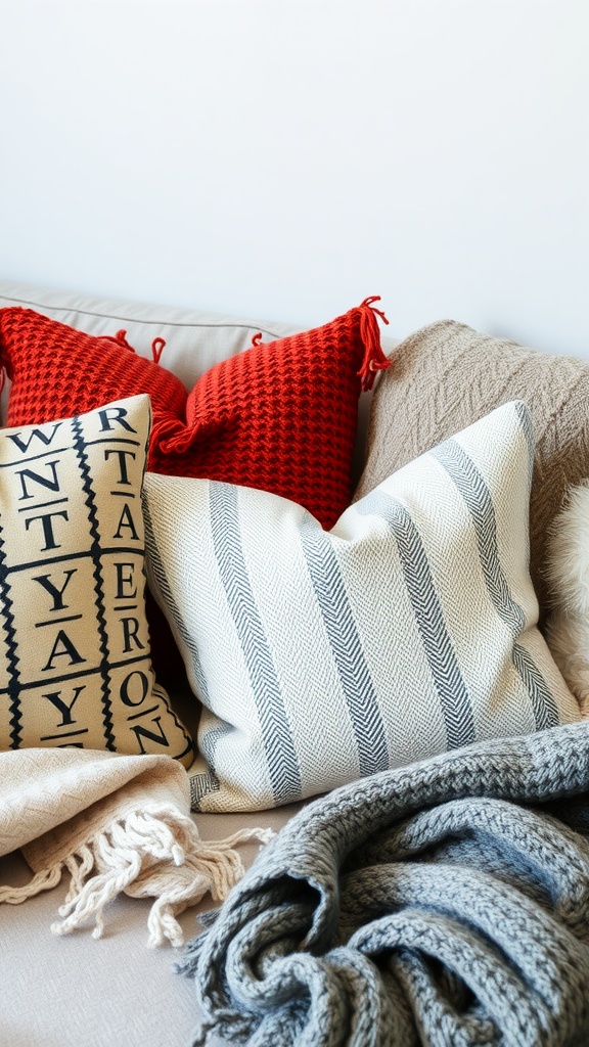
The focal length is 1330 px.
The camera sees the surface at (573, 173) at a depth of 1.91 m.
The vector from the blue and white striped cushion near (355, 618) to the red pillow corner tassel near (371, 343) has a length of 0.45 m.
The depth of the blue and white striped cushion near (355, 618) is 1.55 m.
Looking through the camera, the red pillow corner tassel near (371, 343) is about 1.82 m away.
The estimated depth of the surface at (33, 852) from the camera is 1.49 m.
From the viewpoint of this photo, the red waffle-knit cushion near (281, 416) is 1.77 m away.
